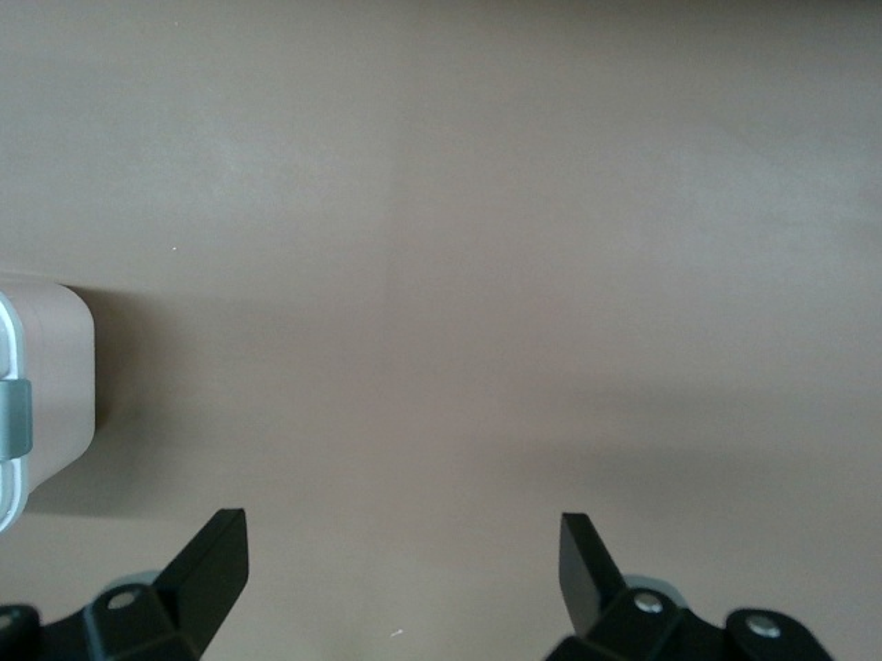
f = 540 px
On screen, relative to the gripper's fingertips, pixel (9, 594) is lower.
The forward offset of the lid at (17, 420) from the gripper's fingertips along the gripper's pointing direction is 10 in.
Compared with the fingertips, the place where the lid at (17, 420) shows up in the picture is higher.
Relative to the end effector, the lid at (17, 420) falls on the left.
